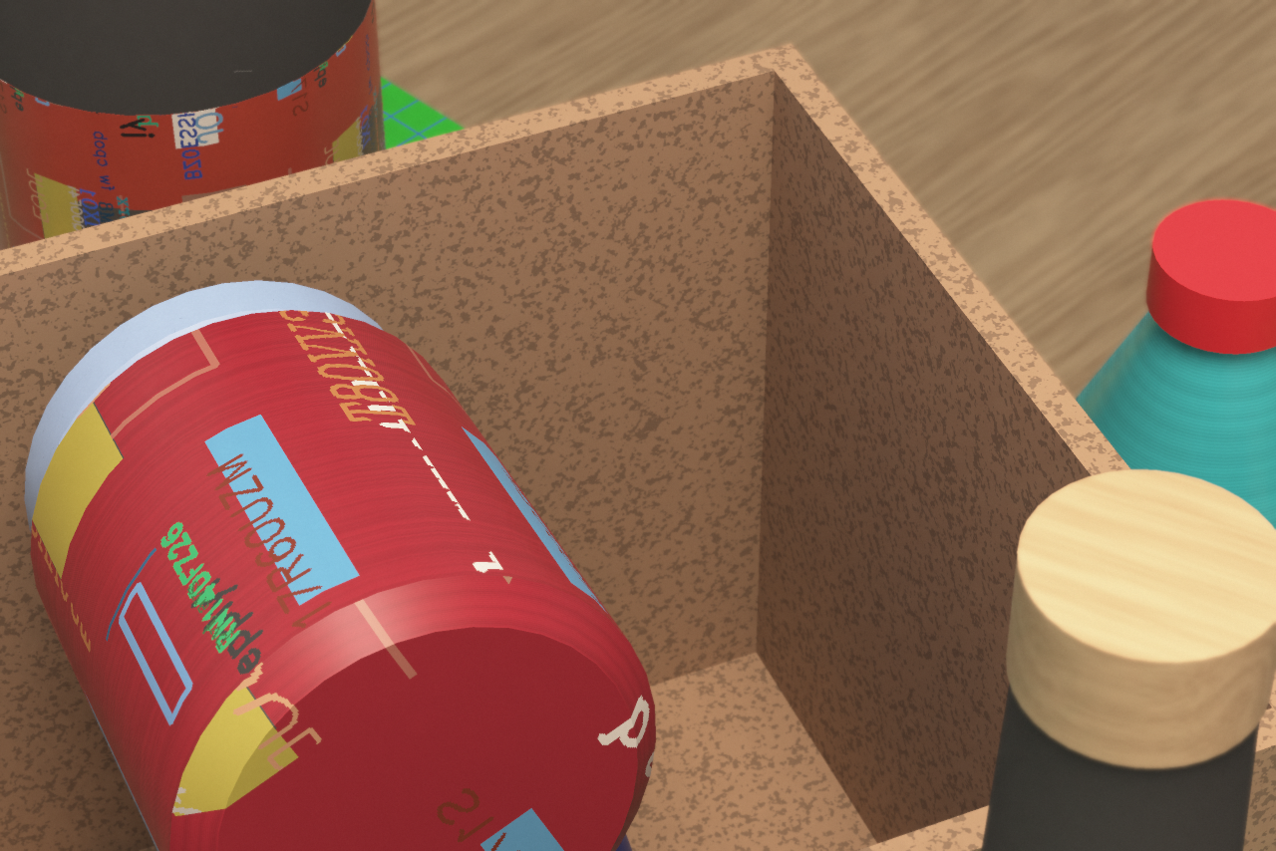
### Which sits closer to the camera, the jar at 321,595 or the spot at pixel 646,249, in this frame?
The jar at 321,595, I think.

### Checking: how far is the spot at pixel 742,281 from my camera right now? Use meters.
The spot at pixel 742,281 sits about 0.680 meters away.

### Estimate the camera's range to the spot at pixel 562,364. Use meters.
It's about 0.674 meters away.

